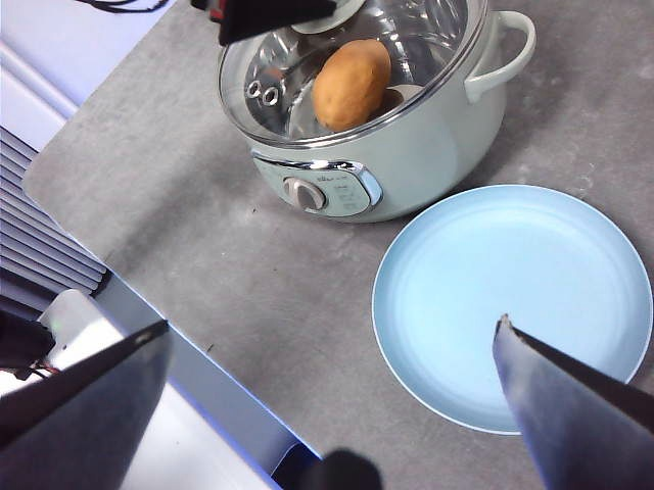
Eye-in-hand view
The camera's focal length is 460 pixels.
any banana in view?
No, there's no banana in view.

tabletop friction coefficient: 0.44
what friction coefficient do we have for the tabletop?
The tabletop's friction coefficient is 0.44.

In this image, how far are the gripper's fingertips from the point at pixel [352, 83]?
Around 331 mm, I'd say.

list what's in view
electric pot, orange-brown potato-like item, blue plate, grey tabletop, gripper fingers

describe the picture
A wrist camera looks down at a grey tabletop with an empty light blue plate next to a pale electric pot holding an orange-brown, potato-like item.

Estimate the left/right move needed to align the gripper with the bare blue plate at pixel [513, 305].
142 mm right, roughly.

